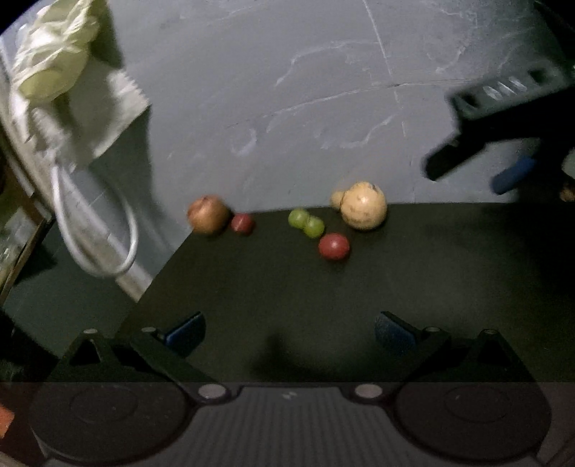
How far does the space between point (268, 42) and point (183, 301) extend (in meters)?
0.32

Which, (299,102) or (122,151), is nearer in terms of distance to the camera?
(299,102)

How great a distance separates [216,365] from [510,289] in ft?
0.88

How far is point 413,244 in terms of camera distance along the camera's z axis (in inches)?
9.32

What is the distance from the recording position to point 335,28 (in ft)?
0.59

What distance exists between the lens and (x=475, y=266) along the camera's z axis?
0.19m

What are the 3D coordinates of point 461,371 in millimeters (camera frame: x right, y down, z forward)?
(51, 36, 61)

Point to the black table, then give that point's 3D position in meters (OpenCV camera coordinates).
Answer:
(323, 298), at (0.031, 0.045, 0.238)

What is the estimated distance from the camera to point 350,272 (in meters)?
0.25

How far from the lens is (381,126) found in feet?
0.80

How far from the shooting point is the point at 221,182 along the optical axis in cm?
40.2

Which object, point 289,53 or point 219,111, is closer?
point 289,53

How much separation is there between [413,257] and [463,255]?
0.05 metres

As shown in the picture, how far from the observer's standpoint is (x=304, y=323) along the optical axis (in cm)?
22.7

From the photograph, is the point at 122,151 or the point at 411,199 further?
the point at 122,151

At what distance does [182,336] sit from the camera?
109 mm

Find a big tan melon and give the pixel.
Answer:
(364, 206)

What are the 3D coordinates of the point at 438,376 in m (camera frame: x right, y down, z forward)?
(0.042, 0.036, 0.061)

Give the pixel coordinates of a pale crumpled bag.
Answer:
(50, 61)

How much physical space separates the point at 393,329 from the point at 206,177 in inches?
14.89

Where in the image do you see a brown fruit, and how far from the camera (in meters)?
(207, 214), 0.387 meters
